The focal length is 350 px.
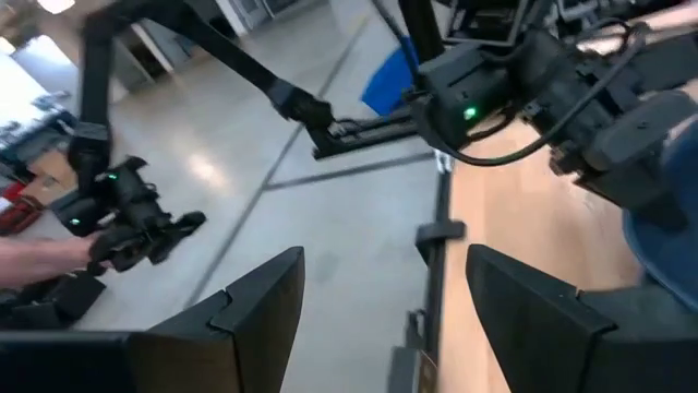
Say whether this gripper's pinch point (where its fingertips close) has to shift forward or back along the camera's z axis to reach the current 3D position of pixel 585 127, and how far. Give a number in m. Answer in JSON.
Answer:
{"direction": "forward", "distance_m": 0.137}

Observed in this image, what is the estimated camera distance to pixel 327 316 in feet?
5.015

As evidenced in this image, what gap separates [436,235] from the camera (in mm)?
439

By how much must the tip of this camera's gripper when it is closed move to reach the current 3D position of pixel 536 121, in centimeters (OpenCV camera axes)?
(14.3, -8.3, 18.0)

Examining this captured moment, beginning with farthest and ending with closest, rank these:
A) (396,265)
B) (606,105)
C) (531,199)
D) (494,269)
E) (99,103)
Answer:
(396,265) → (99,103) → (531,199) → (606,105) → (494,269)

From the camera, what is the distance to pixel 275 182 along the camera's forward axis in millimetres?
2632

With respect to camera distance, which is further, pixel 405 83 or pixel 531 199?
pixel 405 83

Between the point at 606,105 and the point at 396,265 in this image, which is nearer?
the point at 606,105

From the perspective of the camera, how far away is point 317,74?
3.878m

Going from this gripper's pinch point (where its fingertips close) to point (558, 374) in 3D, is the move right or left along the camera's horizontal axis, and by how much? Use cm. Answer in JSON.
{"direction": "right", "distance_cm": 2.9}

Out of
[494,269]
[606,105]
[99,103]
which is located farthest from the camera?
[99,103]

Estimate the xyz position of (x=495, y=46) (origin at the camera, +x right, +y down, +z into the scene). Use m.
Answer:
(0.112, -0.118, 0.271)

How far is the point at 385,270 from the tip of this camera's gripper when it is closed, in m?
1.498

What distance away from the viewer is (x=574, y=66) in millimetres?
269

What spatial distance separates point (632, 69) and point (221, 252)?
89.91 inches

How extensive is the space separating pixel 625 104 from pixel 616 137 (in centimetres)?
3.8

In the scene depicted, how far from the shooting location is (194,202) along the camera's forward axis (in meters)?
2.994

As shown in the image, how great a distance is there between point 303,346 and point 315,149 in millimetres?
1049

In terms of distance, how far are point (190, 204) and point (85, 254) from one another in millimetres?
2706

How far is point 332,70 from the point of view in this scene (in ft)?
12.384

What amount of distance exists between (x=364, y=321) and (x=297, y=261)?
141.9 cm

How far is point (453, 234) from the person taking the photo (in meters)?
0.430

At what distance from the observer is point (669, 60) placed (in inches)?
10.22

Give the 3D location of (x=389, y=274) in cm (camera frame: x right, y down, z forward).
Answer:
(17.4, 32.9, 154.6)

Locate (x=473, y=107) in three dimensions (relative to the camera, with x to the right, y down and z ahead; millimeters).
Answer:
(97, -72, 275)

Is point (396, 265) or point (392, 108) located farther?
point (392, 108)

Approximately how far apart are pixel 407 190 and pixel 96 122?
1567 millimetres
